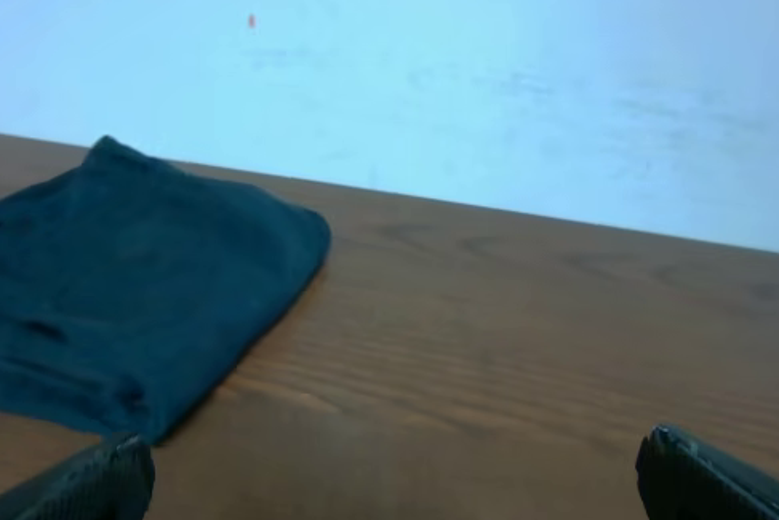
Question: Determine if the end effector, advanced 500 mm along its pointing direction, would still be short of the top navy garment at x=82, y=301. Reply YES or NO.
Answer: NO

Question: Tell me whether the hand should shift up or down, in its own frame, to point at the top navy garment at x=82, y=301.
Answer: down

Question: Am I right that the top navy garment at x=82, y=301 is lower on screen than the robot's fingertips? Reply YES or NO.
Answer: NO

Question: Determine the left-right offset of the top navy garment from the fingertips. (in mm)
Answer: 194 mm to the left

